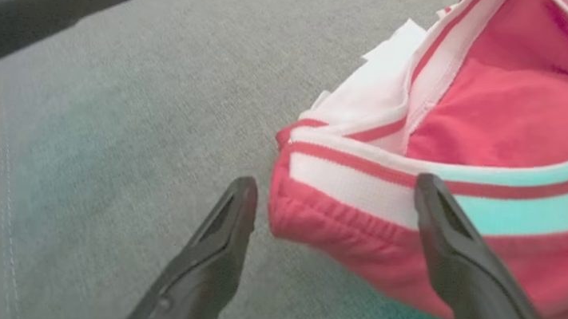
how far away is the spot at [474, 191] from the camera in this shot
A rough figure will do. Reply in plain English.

The depth of the spot at [474, 191] is 10 centimeters.

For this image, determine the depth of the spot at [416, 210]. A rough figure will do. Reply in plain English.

In this image, the depth of the spot at [416, 210] is roughly 10 centimeters.

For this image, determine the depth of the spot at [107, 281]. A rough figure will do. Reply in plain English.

The estimated depth of the spot at [107, 281] from the camera is 16 centimeters.

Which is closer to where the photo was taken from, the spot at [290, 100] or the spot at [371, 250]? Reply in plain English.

Out of the spot at [290, 100] and the spot at [371, 250], closest to the camera is the spot at [371, 250].

